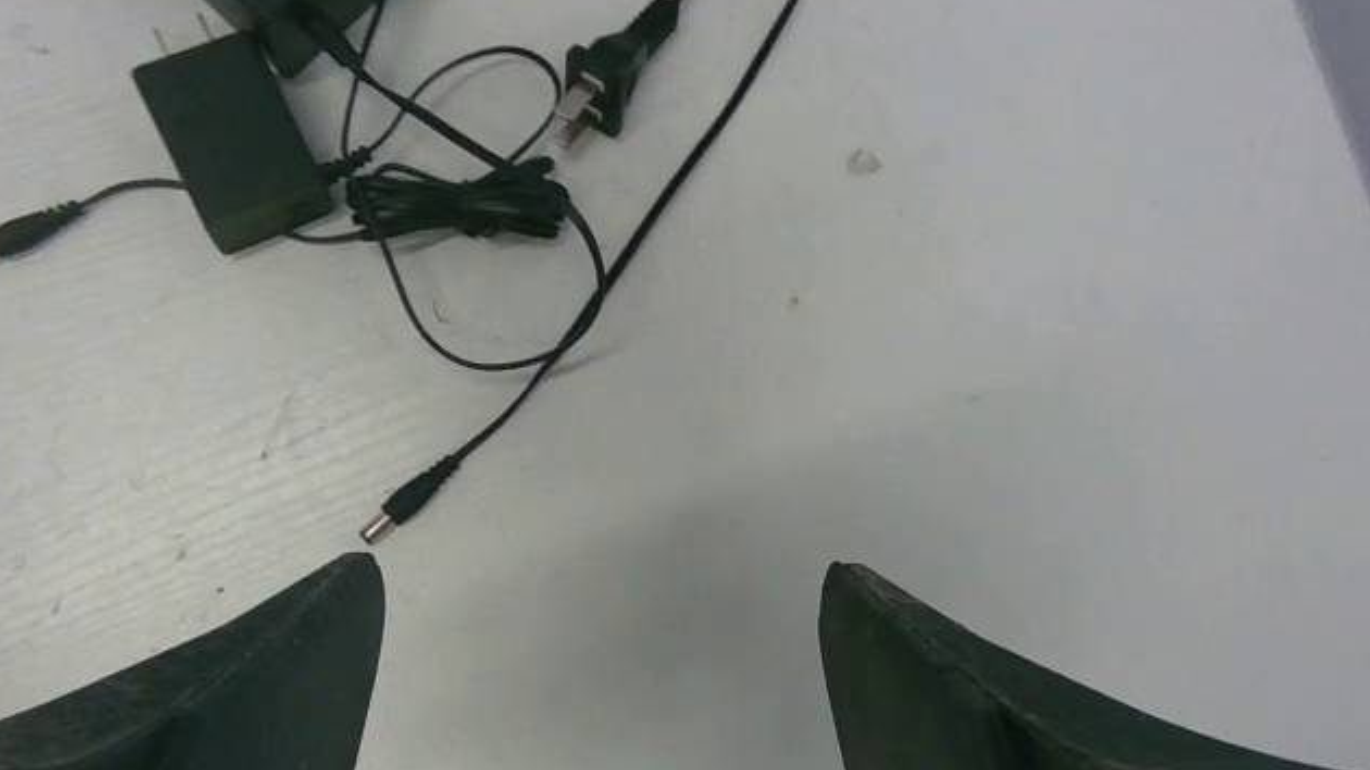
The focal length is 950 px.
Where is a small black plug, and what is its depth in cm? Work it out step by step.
Pixel: (607, 64)
Endpoints: (573, 49), (636, 83)
Span in the image = sqrt((636 - 573)**2 + (83 - 49)**2) = 72 px
Real span ~ 2.1 cm
Depth = focal length * real span / span in the image = 950 * 2.1 / 72 = 27.7 cm
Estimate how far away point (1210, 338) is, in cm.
32.5
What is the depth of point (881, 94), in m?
0.312
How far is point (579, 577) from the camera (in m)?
0.287
